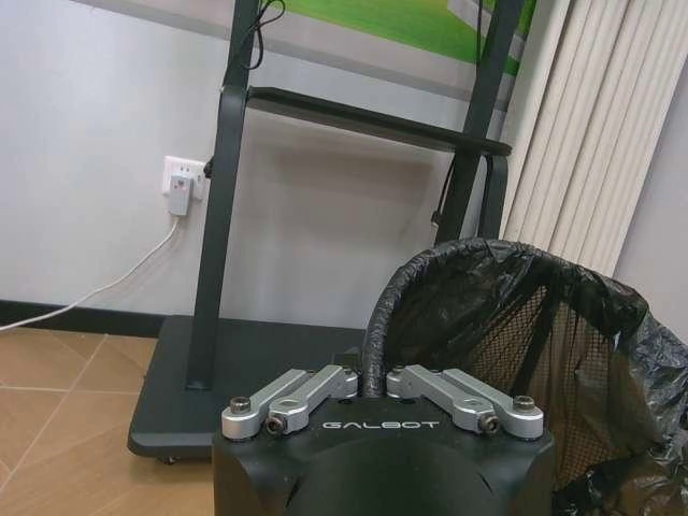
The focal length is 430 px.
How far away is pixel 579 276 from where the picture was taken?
10.14 inches

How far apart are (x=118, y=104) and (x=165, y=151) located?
12.3cm

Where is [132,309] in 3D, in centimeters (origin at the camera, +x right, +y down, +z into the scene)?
(-50.4, 10.4, 99.6)

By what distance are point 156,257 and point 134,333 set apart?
196 mm

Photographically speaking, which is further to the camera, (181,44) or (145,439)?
(181,44)

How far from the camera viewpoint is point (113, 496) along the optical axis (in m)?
0.585

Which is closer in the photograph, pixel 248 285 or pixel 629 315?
pixel 629 315

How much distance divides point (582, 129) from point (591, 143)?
0.043 m

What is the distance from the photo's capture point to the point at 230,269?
1.012m

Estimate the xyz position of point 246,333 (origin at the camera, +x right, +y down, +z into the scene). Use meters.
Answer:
(-0.223, 0.154, 0.949)

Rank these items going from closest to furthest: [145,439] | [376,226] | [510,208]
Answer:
[145,439] < [510,208] < [376,226]

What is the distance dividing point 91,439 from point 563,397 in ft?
2.334

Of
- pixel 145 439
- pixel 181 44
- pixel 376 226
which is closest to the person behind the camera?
pixel 145 439

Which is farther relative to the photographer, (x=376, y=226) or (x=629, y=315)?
(x=376, y=226)

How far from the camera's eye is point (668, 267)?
38.52 inches

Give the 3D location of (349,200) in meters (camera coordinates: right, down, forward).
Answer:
(0.009, -0.157, 1.032)

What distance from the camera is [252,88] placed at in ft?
2.136

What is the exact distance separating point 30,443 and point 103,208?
1.593 ft

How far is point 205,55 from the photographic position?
34.49 inches

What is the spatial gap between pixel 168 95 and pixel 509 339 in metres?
0.878

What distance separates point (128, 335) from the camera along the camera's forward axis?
100.4 cm

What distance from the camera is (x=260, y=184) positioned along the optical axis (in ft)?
3.199

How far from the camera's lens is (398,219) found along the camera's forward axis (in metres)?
1.073
